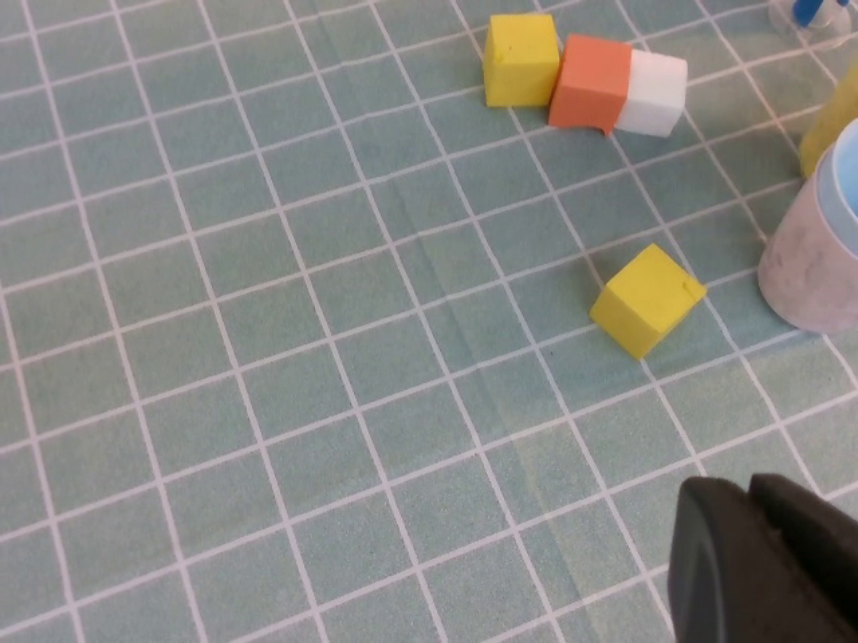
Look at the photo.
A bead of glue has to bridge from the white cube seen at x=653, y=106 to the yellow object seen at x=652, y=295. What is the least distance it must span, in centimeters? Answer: 9.3 cm
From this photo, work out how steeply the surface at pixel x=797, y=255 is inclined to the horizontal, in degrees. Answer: 86 degrees
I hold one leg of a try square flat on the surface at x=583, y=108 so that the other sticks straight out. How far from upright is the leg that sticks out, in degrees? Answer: 87 degrees
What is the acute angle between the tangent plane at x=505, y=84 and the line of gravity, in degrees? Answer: 1 degree
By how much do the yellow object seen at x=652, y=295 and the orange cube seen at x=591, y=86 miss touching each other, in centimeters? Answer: 8.9 cm
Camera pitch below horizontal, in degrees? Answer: 65 degrees
